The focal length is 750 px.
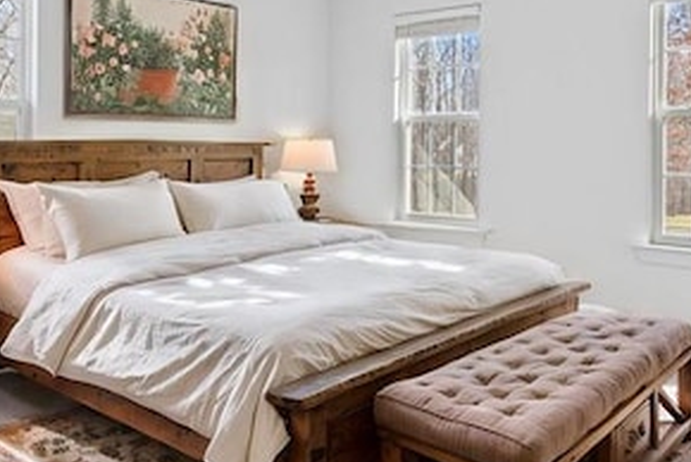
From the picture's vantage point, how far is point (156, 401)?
2488mm

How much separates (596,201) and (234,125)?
7.78 feet

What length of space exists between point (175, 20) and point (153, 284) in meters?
2.21

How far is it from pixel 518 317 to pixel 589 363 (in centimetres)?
62

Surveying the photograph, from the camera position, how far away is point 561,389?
223 cm

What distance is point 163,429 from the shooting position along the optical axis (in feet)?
8.49

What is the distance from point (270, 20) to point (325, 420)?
12.1 feet

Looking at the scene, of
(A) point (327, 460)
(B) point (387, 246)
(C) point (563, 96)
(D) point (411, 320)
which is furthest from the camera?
(C) point (563, 96)

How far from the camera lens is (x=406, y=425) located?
2.14 meters

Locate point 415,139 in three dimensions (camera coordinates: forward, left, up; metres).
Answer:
(5.43, -0.50, 0.69)

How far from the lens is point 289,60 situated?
5.42 meters

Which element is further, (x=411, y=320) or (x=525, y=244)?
(x=525, y=244)

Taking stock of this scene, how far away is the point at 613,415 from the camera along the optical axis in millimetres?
2339

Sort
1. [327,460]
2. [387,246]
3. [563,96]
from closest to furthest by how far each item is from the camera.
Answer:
[327,460] → [387,246] → [563,96]

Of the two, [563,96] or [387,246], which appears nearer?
[387,246]

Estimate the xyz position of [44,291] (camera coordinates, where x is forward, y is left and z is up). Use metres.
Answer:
(3.10, 1.26, -0.24)

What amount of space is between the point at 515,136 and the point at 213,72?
2.02 metres

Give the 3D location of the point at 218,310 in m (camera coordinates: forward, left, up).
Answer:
(2.53, 0.43, -0.26)

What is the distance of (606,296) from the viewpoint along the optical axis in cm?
464

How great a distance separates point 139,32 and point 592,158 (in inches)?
112

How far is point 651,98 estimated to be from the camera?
4.35 m

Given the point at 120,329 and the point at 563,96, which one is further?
the point at 563,96

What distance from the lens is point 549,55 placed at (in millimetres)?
4665
